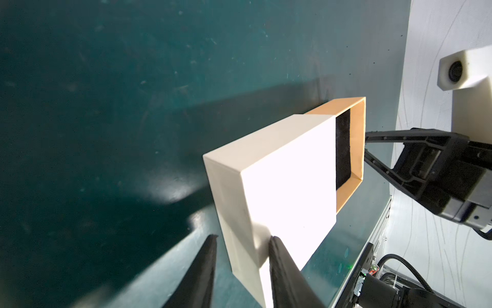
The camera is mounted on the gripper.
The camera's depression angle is 47 deg.
